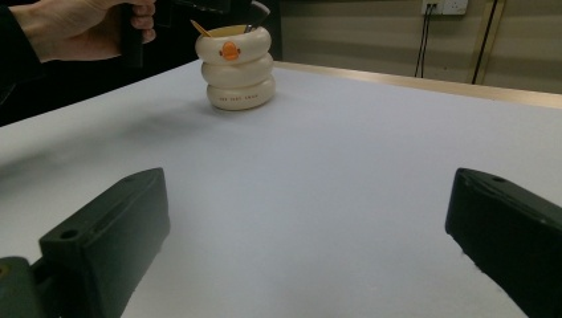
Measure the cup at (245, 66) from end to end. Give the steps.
True size ~ 9.8 cm
Opposite edges: (201, 71), (272, 64)
Size in pixels = sqrt((272 - 201)**2 + (71 - 64)**2) = 71 px
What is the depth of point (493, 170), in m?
0.245
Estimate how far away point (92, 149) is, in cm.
36.1
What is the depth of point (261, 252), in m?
0.202
